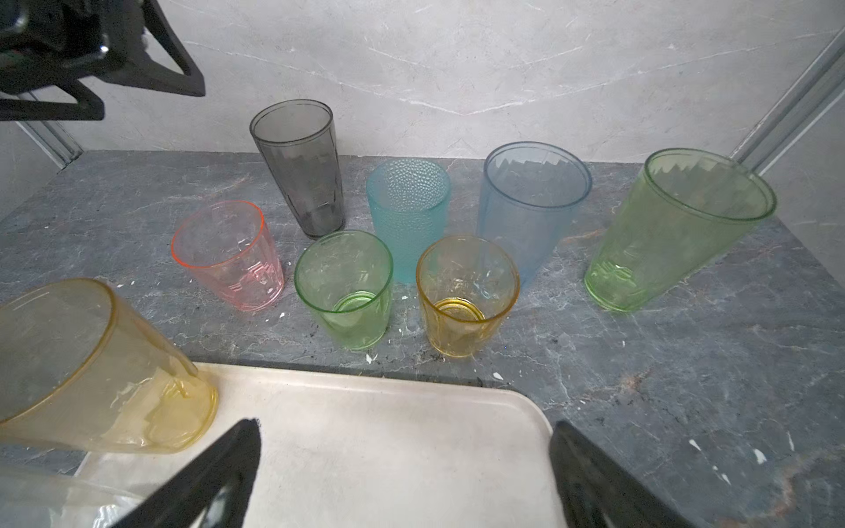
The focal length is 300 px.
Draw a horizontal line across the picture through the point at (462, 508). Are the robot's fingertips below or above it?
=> The robot's fingertips appear above the point at (462, 508) in the picture.
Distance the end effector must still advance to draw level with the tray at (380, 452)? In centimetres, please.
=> It's 9.3 centimetres.
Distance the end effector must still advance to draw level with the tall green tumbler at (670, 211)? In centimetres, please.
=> It's 15.2 centimetres.
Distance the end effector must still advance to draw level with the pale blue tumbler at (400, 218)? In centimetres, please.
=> It's 18.7 centimetres.
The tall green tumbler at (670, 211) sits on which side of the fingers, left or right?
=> Right, as far as I can tell.
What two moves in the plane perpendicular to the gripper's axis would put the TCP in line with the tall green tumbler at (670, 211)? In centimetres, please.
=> Move the gripper 19.4 centimetres to the right and 2.3 centimetres up.
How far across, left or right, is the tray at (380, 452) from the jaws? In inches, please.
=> Estimate: 0.9 inches to the left.
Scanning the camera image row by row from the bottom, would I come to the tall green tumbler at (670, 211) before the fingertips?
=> No.
